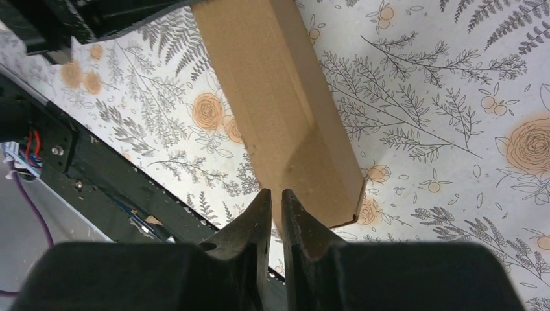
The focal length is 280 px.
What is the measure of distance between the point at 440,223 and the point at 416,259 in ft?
0.813

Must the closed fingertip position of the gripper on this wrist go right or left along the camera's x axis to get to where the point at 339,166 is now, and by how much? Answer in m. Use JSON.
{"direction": "right", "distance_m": 0.040}

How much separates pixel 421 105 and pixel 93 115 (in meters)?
0.384

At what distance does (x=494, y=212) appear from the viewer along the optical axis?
225 millimetres

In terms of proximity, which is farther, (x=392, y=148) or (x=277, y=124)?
(x=392, y=148)

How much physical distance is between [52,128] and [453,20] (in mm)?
483

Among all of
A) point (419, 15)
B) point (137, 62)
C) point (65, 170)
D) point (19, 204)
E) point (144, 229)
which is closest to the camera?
point (419, 15)

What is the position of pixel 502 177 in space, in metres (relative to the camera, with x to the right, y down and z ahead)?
(0.177, 0.015, 0.219)

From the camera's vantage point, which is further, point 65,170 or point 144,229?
point 65,170

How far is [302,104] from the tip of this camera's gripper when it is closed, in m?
0.056

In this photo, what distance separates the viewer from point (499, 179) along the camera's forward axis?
0.723ft

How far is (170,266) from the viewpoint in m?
0.033

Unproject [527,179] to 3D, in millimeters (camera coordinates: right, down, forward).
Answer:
(193, 16, 214)

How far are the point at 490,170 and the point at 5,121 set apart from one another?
1.804 feet

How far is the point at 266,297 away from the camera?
0.318 m

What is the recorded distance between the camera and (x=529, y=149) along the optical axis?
21.0cm

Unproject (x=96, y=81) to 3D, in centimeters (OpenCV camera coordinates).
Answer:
(-23.0, -9.8, 35.3)

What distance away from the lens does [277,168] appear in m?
0.177

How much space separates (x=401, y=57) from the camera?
0.229 meters

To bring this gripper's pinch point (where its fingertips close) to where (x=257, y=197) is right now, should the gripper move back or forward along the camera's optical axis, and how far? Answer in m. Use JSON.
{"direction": "back", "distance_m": 0.025}

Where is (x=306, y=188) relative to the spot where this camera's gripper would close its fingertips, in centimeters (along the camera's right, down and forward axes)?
(1.9, 0.0, 2.5)

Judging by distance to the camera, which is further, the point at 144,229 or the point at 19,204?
the point at 19,204

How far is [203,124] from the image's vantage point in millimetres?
308

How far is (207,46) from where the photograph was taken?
179 millimetres

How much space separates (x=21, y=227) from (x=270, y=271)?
1.489 feet

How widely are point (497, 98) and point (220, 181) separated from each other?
26.3 centimetres

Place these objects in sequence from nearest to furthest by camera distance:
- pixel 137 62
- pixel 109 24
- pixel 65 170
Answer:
pixel 109 24
pixel 137 62
pixel 65 170
